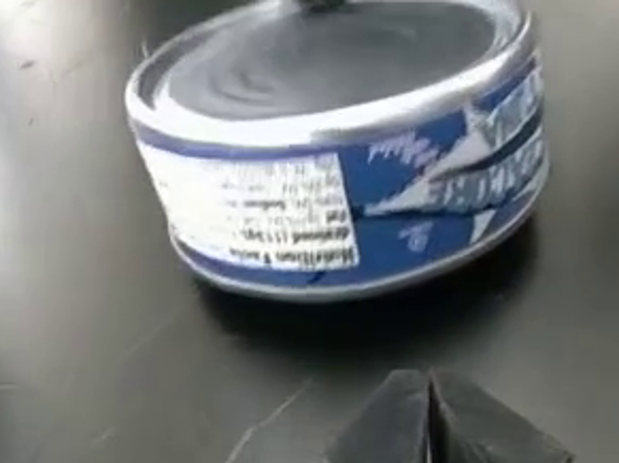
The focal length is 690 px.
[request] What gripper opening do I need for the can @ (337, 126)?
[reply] 7.5 centimeters
